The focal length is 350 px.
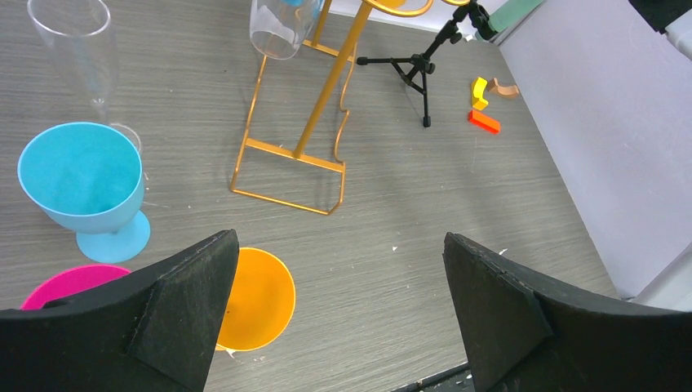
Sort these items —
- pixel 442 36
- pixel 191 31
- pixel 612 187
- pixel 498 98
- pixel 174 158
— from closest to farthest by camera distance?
pixel 174 158 → pixel 191 31 → pixel 442 36 → pixel 612 187 → pixel 498 98

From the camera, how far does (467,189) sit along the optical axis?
683 millimetres

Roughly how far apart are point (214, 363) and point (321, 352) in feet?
0.428

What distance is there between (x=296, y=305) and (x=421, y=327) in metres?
0.194

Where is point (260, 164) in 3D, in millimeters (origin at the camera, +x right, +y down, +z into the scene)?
(-128, -49, 529)

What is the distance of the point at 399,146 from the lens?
0.656 meters

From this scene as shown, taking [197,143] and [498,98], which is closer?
[197,143]

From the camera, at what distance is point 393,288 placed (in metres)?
0.533

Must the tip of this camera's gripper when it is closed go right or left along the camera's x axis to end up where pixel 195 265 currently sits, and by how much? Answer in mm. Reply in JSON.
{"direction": "left", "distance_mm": 43}

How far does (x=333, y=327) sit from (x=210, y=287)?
0.383 metres

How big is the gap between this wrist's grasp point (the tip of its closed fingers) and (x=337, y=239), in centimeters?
38.3

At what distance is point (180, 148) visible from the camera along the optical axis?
0.489 metres

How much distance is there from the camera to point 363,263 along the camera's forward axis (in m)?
0.531

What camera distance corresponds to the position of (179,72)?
537mm

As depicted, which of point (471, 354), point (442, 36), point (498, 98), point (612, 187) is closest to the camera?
point (471, 354)

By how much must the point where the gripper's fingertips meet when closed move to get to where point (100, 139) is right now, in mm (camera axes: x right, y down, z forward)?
(-213, -69, 159)

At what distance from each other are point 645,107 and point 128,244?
93.0 cm

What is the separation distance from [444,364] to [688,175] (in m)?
0.583

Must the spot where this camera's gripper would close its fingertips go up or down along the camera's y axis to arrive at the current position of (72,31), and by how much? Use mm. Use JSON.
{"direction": "up", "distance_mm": 164}

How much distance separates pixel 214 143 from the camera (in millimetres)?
513

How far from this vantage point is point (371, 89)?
69.0cm

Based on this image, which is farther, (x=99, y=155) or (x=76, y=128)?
(x=99, y=155)

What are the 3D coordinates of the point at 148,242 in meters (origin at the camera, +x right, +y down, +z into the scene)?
(-0.240, 0.055, 0.426)

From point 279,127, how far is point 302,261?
0.220 meters

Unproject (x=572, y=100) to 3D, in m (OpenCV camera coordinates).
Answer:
(0.529, -0.227, 0.815)

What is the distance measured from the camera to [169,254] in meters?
0.430

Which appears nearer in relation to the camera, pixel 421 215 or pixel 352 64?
pixel 421 215
